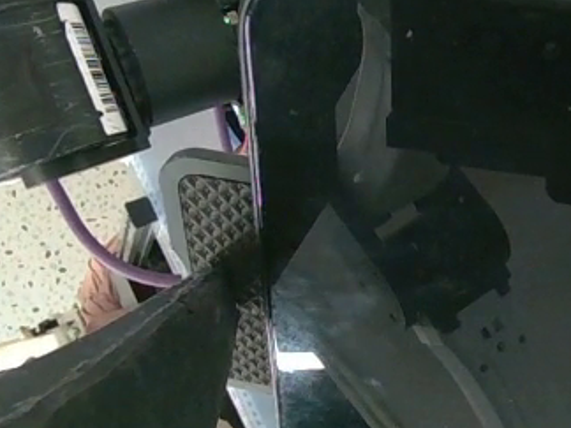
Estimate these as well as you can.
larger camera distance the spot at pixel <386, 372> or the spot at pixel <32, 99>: The spot at pixel <32, 99>
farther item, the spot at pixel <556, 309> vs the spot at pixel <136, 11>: The spot at pixel <136, 11>
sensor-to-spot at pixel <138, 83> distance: 38 cm
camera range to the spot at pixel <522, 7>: 9 cm
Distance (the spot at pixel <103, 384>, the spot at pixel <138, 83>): 30 cm
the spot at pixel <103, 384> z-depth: 9 cm
